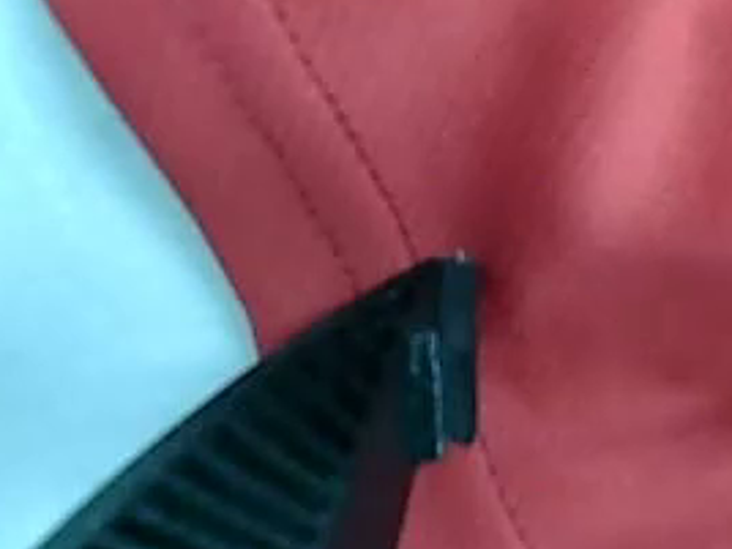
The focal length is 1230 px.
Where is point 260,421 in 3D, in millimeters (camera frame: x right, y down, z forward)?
(-9, 12, 107)

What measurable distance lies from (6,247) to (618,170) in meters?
0.060

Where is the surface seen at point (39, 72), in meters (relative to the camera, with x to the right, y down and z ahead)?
(-0.030, -0.019, 0.120)

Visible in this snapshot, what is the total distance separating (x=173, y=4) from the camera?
0.116 metres

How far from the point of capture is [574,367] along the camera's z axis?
132mm

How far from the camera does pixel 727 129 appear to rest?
0.383 feet

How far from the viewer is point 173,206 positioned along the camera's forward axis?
12.4cm

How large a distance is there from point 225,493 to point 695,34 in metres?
0.059

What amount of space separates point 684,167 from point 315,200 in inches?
1.44

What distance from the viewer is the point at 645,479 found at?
0.455 feet

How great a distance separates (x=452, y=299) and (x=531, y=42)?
0.087ft

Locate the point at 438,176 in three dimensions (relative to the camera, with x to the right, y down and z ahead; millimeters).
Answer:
(7, -10, 123)

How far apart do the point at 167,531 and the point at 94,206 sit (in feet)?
0.129

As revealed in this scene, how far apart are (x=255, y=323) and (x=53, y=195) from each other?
0.91 inches

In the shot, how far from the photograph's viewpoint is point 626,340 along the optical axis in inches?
5.06

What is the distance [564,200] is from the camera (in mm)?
119

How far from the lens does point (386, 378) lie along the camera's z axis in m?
0.112

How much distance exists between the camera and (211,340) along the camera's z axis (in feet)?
0.424
